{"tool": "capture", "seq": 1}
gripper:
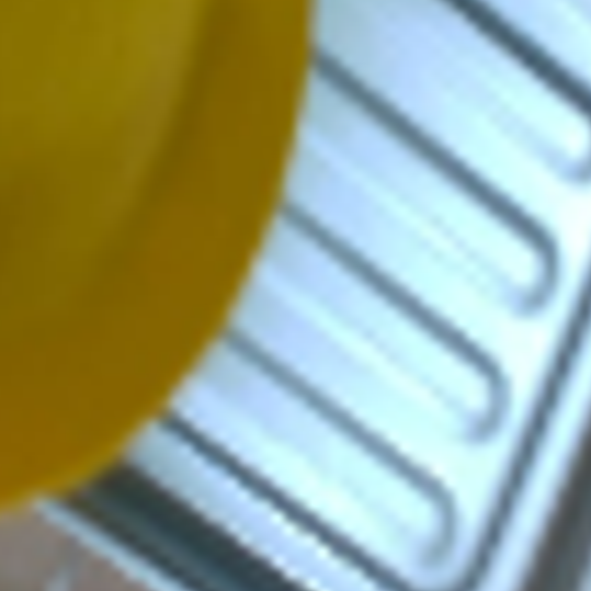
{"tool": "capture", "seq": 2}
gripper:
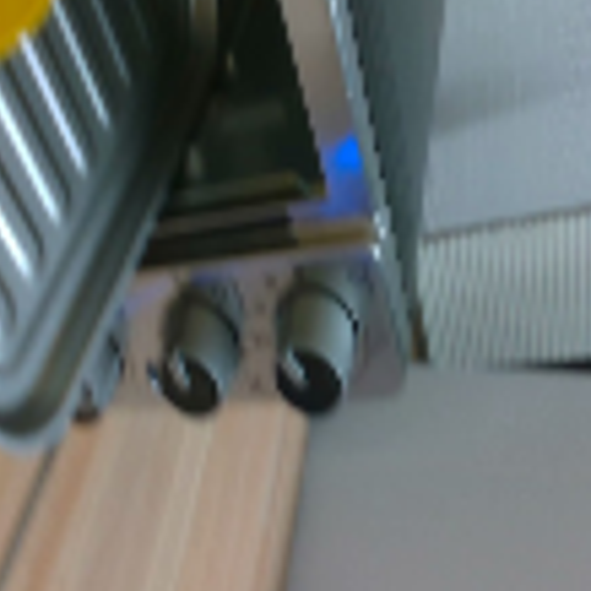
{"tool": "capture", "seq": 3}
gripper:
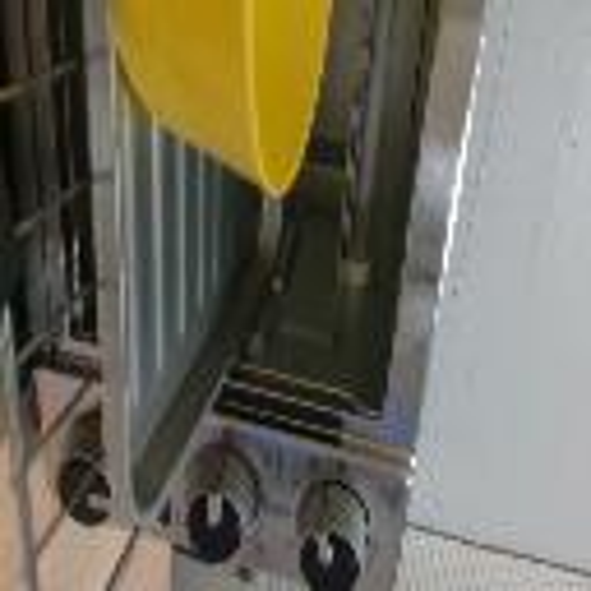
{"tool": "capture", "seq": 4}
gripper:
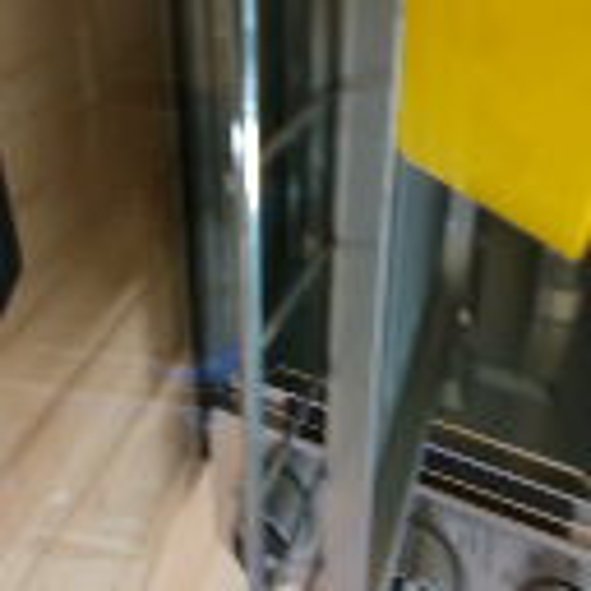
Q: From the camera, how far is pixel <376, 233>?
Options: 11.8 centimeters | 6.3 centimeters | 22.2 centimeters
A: 11.8 centimeters
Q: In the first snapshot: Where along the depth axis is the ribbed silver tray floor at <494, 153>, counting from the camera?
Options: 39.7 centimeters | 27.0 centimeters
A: 27.0 centimeters
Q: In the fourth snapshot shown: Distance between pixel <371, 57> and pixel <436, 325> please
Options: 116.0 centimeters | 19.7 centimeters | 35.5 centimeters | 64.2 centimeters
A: 19.7 centimeters
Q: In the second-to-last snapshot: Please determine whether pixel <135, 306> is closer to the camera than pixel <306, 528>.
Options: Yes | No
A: Yes
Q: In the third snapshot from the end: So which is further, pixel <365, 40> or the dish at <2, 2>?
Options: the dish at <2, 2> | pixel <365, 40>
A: pixel <365, 40>
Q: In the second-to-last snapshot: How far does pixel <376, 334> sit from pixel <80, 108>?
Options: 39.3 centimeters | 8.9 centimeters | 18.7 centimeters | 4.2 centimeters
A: 18.7 centimeters
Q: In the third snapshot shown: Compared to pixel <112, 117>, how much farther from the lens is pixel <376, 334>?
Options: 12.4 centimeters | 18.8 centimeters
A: 18.8 centimeters
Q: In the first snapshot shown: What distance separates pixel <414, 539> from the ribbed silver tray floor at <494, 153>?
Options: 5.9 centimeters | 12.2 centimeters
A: 5.9 centimeters
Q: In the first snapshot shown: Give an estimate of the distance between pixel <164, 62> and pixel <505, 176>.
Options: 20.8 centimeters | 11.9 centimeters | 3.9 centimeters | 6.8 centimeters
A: 6.8 centimeters
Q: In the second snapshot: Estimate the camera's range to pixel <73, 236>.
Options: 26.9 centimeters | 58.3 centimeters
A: 26.9 centimeters
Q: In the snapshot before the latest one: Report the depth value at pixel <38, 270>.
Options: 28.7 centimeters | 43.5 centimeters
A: 28.7 centimeters
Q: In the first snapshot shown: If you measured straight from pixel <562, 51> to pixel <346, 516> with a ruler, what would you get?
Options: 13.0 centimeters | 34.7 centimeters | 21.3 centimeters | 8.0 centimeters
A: 8.0 centimeters
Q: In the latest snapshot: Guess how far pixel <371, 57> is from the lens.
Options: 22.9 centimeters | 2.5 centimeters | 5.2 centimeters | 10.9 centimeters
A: 10.9 centimeters
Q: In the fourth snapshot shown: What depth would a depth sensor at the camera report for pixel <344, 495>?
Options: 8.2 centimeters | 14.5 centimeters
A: 14.5 centimeters
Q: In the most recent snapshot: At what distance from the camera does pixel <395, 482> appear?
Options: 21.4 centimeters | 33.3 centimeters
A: 21.4 centimeters
